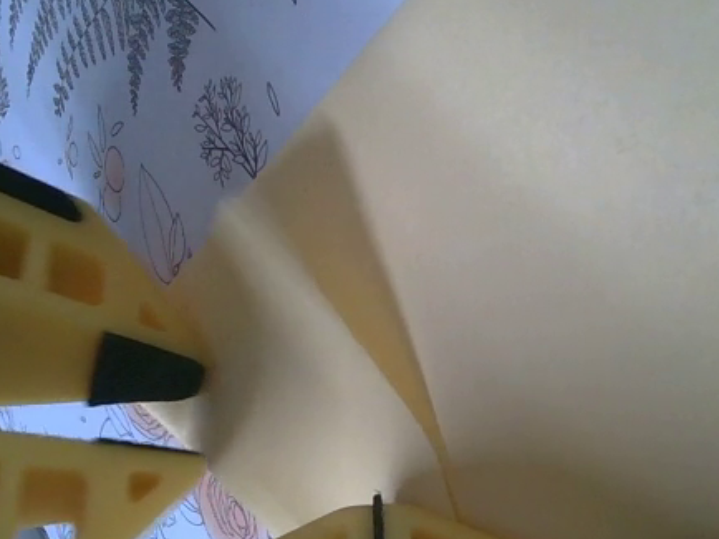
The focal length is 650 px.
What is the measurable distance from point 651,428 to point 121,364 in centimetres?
8.6

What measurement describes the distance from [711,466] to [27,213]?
106 mm

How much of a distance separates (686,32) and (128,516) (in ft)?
0.313

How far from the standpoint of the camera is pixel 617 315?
0.067 meters

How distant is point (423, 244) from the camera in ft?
0.279

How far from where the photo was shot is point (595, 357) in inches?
2.71

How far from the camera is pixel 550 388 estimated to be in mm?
73

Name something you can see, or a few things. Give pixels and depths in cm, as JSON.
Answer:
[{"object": "paper", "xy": [632, 226], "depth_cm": 6.5}]

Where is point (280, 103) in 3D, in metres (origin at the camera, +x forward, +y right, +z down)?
(0.104, -0.012, -0.026)

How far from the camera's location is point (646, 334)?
65mm

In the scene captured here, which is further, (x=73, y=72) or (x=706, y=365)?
(x=73, y=72)

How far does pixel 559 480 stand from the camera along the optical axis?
0.074 meters

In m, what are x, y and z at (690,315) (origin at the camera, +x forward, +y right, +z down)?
(0.061, 0.032, 0.004)

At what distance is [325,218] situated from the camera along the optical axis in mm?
99

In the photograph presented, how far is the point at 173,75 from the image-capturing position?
0.415ft

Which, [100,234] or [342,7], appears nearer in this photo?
[342,7]

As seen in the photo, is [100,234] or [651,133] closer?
[651,133]

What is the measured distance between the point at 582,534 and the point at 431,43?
0.061 metres
